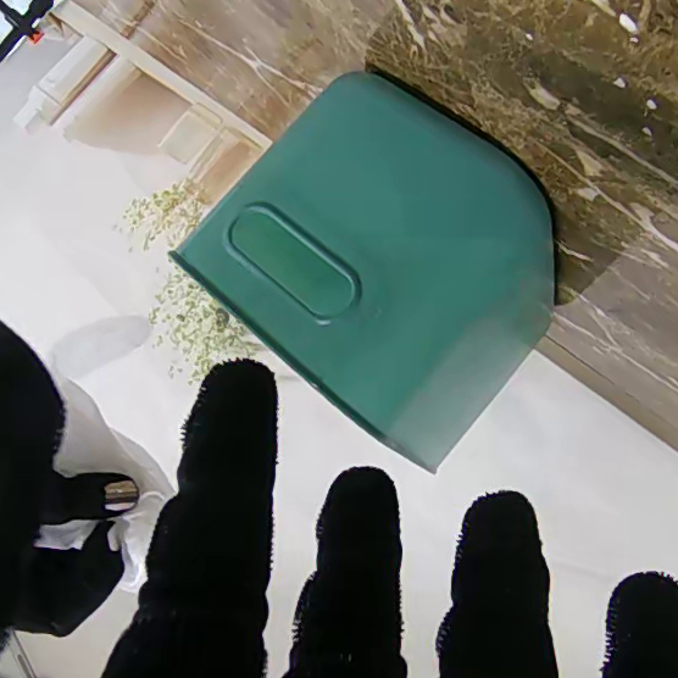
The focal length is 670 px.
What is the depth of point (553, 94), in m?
0.252
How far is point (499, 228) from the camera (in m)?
0.318
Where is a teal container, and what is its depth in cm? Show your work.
Location: (368, 250)
Edge pixels: (296, 370), (490, 144)
Size in pixels = sqrt((490 - 296)^2 + (370 - 144)^2) = 298 px
Real size: about 14.2 cm
Depth = focal length * real size / size in pixels = 670 * 14.2 / 298 = 31.9 cm
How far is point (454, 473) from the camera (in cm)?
65.7
